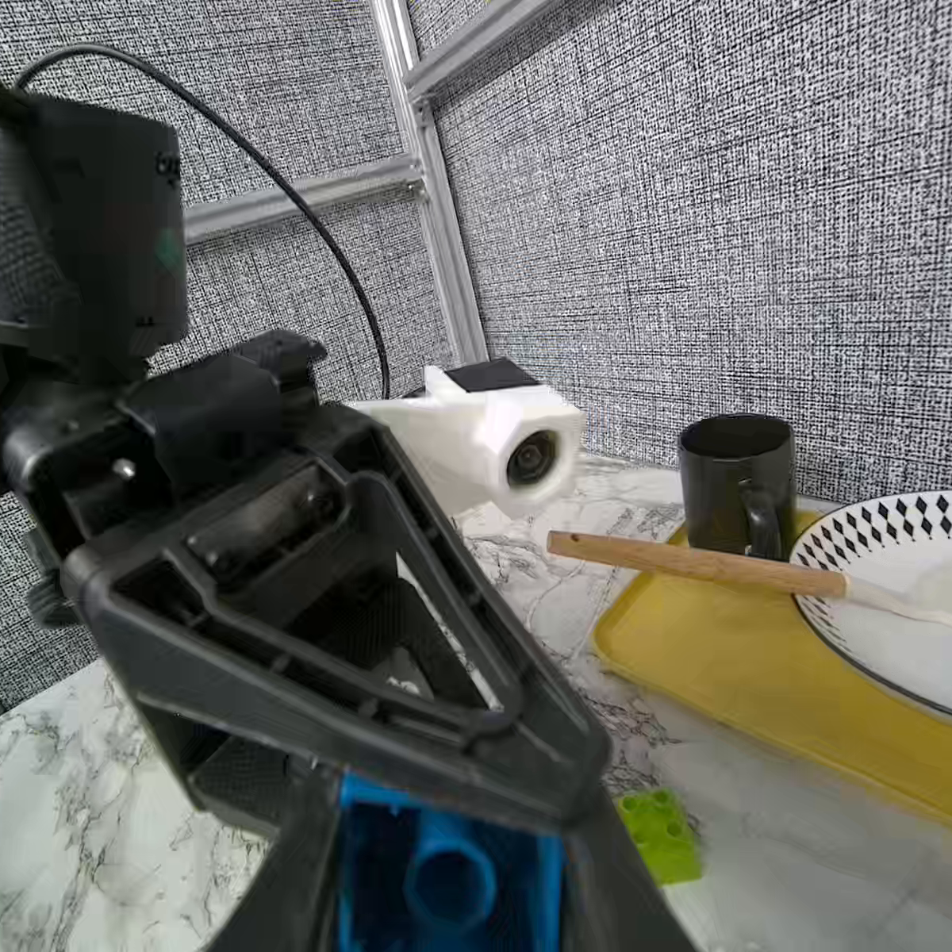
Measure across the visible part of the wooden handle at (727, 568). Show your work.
Real size ≈ 18.4 cm
Edges: (548, 541), (845, 586)
Apparent size = √((845 - 548)² + (586 - 541)²) = 300 px
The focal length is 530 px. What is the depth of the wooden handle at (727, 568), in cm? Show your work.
Distance from the camera = focal length · real size / apparent size = 530 · 18.4 / 300 = 32.5 cm
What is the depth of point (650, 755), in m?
0.325
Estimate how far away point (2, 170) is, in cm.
11.3
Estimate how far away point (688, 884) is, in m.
0.262
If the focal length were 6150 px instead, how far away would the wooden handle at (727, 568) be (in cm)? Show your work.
Distance from the camera = focal length · real size / apparent size = 6150 · 18.4 / 300 = 377.2 cm
